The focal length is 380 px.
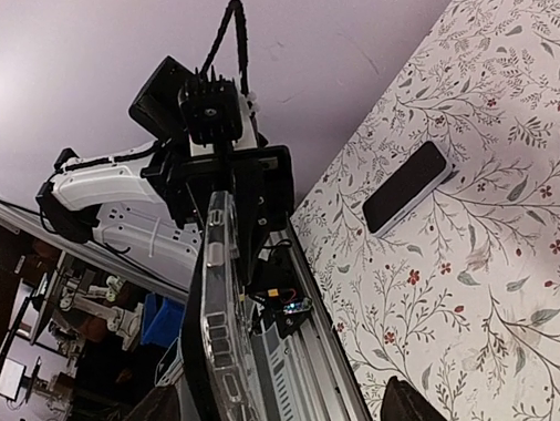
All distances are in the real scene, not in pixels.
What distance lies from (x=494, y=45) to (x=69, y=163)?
636 mm

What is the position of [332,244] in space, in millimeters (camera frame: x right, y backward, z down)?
(84, -602, 54)

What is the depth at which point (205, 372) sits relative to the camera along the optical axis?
0.109 m

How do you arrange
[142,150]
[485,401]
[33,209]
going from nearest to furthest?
[485,401] → [142,150] → [33,209]

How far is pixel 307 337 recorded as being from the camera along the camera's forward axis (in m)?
0.541

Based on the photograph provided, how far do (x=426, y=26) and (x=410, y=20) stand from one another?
0.042 meters

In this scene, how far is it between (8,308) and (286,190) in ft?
16.517

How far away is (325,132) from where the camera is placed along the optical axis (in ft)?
2.512

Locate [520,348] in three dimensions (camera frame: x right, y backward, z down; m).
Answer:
(0.214, -0.273, 0.122)

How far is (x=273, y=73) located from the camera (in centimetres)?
69.0

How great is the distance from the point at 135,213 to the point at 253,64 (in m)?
0.352

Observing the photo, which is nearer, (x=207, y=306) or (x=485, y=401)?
(x=207, y=306)

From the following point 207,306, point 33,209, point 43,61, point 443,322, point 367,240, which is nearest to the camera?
point 207,306

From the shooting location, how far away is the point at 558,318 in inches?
10.03

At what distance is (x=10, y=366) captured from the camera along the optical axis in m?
2.682

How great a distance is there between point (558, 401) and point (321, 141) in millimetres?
642

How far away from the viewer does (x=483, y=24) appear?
0.498 m

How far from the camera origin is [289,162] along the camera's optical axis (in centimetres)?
28.8

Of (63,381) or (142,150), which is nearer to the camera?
(142,150)

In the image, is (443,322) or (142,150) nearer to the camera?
(443,322)

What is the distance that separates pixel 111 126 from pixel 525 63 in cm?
70.6

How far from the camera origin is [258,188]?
0.261 meters

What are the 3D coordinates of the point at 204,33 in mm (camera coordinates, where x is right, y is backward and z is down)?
(-138, -629, -322)
